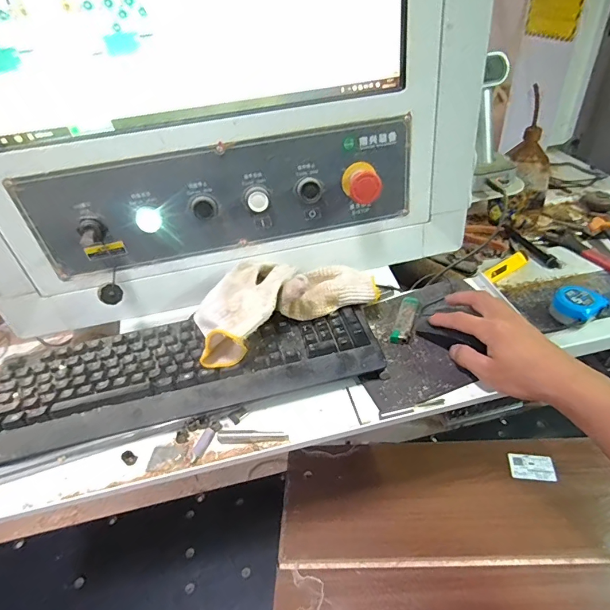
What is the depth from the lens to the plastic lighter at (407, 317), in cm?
55.4
